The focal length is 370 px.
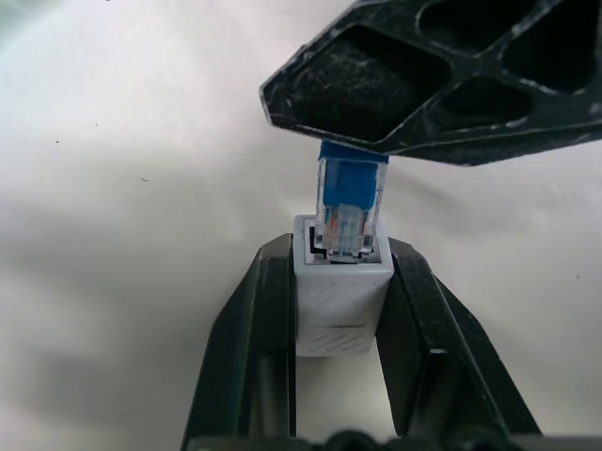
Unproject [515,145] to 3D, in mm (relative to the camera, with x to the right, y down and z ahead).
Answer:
(33, -13, 56)

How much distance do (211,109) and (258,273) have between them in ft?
0.245

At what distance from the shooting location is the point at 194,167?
0.118 meters

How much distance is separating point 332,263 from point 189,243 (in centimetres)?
5.1

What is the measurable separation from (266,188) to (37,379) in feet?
0.265

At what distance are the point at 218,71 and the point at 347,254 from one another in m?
0.092

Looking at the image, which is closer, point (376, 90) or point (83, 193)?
point (376, 90)

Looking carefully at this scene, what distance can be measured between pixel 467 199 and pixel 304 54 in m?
0.081

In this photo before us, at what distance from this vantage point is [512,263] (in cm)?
11.0

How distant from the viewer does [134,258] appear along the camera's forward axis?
0.349ft

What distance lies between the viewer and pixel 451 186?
11.7 centimetres

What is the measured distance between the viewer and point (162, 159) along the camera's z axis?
0.118 metres

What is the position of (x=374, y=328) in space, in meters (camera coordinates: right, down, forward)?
(0.017, 0.023, 0.085)

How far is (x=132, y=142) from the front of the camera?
4.70 inches

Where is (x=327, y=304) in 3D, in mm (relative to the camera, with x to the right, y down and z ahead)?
(6, 17, 80)

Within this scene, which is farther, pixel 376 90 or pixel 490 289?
pixel 490 289

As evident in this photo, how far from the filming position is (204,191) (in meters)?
0.115

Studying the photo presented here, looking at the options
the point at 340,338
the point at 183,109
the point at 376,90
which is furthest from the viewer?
the point at 183,109

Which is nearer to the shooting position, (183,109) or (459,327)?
(459,327)

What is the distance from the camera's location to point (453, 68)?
5.3cm

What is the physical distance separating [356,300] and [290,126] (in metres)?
0.039

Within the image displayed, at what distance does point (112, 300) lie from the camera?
4.04 inches

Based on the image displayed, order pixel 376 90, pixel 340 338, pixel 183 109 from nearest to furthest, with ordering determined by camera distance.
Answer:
1. pixel 376 90
2. pixel 340 338
3. pixel 183 109
